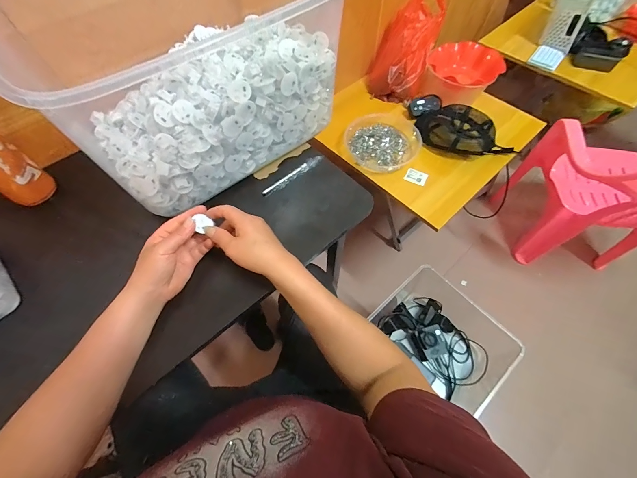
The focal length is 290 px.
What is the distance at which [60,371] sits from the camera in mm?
336

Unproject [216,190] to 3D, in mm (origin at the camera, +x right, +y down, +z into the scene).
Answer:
(-180, -85, 512)

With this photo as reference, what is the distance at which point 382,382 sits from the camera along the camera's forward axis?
383 millimetres

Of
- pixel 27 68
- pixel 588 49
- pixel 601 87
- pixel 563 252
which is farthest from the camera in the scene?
pixel 563 252

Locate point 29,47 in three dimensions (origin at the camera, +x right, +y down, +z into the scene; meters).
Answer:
(-0.458, -0.303, 0.459)

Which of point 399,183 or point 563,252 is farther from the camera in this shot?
point 563,252

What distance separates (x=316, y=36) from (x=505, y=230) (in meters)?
1.504

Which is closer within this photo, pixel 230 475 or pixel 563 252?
pixel 230 475

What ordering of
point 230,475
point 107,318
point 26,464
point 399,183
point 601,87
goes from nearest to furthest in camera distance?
point 230,475, point 26,464, point 107,318, point 399,183, point 601,87

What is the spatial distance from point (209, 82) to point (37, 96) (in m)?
0.232

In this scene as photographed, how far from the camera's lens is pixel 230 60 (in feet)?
1.615

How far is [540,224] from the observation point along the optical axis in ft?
3.780

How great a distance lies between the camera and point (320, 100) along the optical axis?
528mm

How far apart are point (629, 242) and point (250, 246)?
60.41 inches

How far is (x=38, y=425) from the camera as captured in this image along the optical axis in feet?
0.987

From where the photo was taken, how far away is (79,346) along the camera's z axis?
350 millimetres

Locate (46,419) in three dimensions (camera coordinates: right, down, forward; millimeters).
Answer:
(-286, 190, 306)

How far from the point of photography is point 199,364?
3.442 feet

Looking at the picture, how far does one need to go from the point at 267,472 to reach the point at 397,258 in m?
1.152

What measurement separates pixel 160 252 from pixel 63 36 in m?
0.428

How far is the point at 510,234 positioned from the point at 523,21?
1028mm

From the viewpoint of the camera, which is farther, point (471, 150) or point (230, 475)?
point (471, 150)

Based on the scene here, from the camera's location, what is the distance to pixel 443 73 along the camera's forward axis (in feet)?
3.362
